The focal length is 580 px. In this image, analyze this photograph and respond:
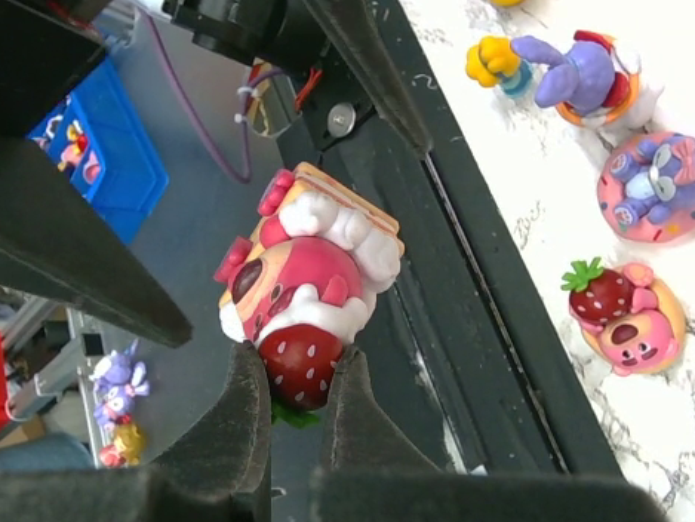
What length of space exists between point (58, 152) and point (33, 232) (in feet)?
2.234

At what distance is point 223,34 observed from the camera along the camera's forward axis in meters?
0.422

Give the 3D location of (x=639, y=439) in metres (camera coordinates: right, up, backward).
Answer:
(0.169, -0.103, -0.334)

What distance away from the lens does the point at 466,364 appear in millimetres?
411

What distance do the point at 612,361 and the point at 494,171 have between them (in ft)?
0.503

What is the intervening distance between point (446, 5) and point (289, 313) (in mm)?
381

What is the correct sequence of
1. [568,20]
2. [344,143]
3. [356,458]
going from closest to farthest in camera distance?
[356,458], [568,20], [344,143]

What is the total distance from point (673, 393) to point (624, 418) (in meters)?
0.031

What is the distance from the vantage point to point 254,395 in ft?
0.346

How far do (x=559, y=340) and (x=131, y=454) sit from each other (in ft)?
1.647

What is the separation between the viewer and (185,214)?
64.2 centimetres

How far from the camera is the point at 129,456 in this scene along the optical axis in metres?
0.647

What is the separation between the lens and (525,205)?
1.285 ft

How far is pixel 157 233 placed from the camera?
679 mm

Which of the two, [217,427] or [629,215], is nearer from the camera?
[217,427]

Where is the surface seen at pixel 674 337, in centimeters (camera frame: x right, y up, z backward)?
(17.5, -4.1, -31.0)

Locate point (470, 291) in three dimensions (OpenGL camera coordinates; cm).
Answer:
(8.7, -2.2, -41.5)

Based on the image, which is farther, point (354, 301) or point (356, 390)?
point (354, 301)

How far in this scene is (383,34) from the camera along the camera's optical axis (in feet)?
1.593

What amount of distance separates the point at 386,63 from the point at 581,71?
205 millimetres

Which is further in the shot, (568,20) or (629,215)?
(568,20)

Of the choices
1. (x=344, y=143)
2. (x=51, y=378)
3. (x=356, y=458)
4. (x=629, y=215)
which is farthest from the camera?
(x=51, y=378)

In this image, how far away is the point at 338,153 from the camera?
503mm
